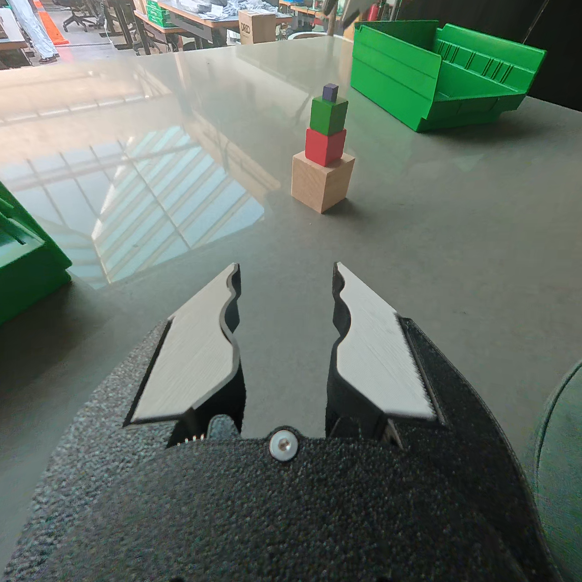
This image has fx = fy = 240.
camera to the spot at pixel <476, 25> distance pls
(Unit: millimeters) 1209 millimeters
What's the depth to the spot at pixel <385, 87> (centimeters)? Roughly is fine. 48 centimeters
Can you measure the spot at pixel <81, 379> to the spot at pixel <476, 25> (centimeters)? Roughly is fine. 203 centimeters
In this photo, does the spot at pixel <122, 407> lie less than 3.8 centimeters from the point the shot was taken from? no
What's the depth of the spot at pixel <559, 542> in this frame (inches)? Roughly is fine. 5 inches
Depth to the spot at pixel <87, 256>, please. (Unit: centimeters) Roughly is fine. 24 centimeters
